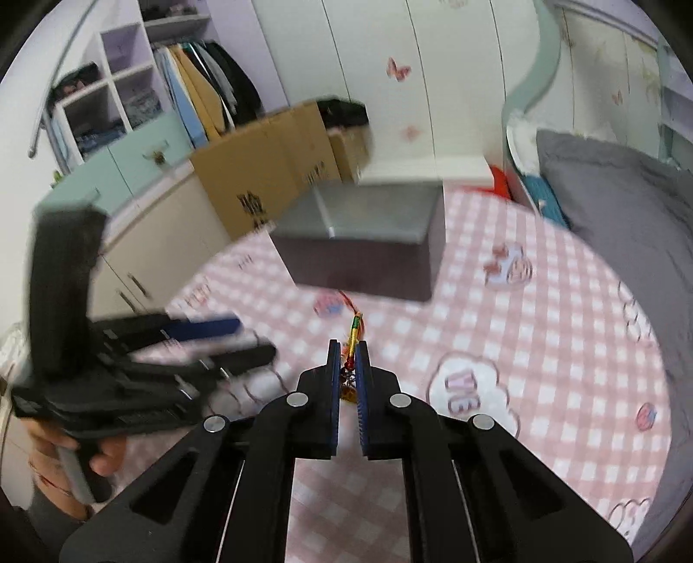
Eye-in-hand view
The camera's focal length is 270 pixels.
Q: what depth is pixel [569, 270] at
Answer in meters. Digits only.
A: 0.192
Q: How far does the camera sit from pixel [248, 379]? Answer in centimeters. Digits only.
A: 20.5
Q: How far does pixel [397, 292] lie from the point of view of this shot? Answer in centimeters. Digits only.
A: 21.9
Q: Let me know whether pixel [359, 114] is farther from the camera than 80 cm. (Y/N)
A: Y
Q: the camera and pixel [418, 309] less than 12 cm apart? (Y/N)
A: N
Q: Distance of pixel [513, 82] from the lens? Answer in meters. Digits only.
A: 0.808
